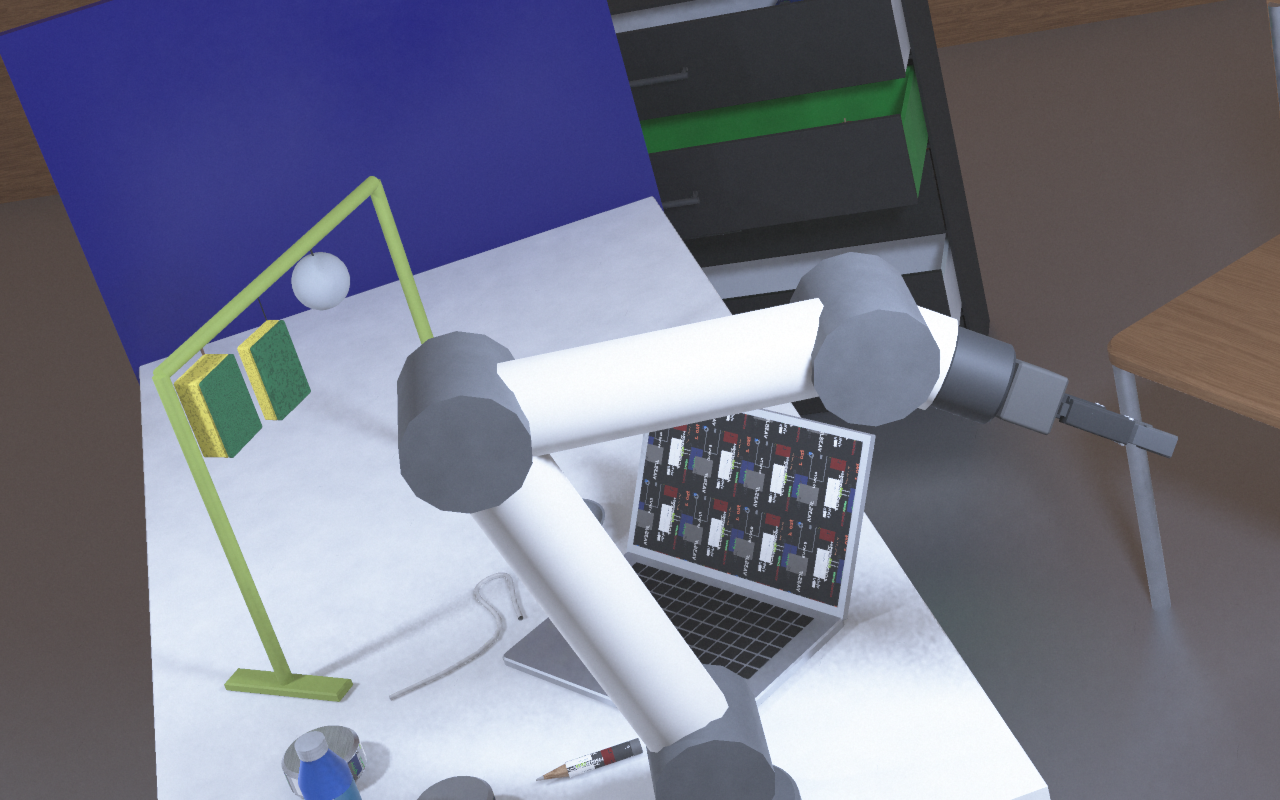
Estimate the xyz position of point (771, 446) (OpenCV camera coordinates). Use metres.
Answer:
(0.143, 0.050, 2.310)

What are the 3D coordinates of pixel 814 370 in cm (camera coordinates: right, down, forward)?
(14.5, -2.5, 177.3)

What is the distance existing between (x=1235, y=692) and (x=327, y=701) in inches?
53.16

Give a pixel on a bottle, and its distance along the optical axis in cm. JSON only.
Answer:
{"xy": [323, 771], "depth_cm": 206.4}

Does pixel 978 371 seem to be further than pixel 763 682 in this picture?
No

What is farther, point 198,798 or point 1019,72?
point 1019,72

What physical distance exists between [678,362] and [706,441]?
0.618 m

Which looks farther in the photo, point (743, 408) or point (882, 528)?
point (882, 528)

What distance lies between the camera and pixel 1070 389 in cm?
381.0

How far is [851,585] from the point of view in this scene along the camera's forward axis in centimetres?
224.0

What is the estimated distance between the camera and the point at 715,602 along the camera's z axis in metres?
2.320

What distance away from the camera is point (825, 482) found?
7.407 feet

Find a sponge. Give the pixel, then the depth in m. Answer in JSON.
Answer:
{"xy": [274, 370], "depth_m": 2.339}

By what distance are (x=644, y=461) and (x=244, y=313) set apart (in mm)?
1057

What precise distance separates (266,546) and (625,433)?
1041mm

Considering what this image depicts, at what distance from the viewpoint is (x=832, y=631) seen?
223.0cm

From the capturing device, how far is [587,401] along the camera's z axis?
1748 millimetres

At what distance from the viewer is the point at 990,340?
1823 mm

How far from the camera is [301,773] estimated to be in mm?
2072
